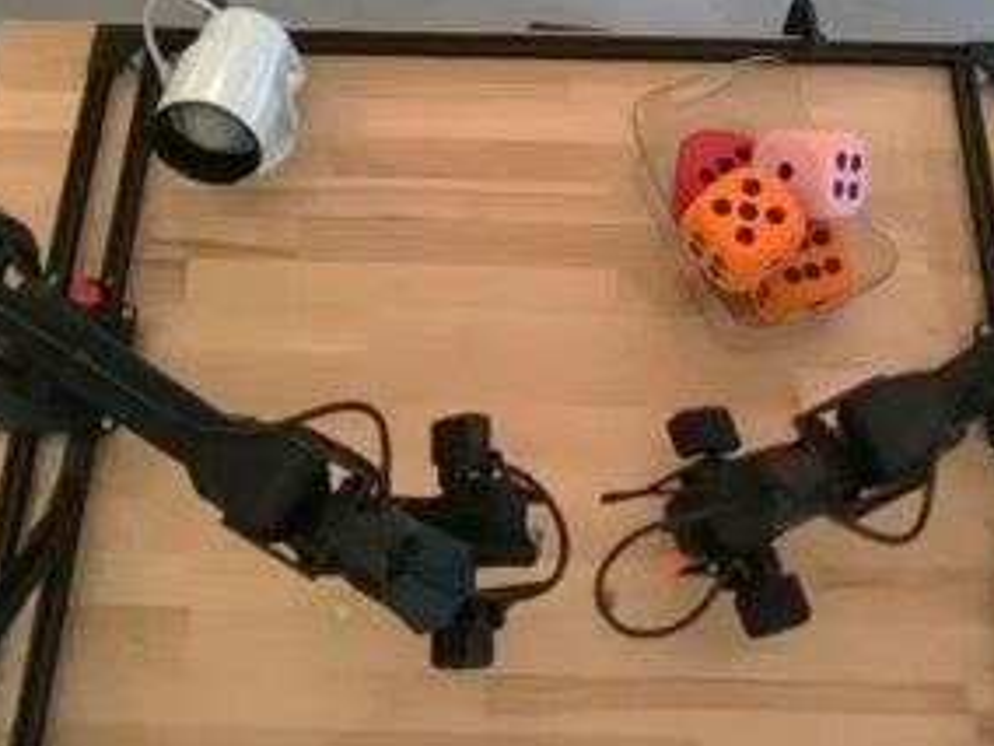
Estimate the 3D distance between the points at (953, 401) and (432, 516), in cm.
36.5
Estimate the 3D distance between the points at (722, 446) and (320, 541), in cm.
37.0
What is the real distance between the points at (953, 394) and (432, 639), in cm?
40.4
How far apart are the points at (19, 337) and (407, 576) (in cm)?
26.9
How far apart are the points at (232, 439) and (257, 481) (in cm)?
3.1
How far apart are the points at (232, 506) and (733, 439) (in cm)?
43.4
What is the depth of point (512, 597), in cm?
81.8
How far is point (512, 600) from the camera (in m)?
0.817
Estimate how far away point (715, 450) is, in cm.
92.9
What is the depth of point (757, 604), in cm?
86.8
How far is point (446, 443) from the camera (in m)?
0.840
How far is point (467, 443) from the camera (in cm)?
82.2
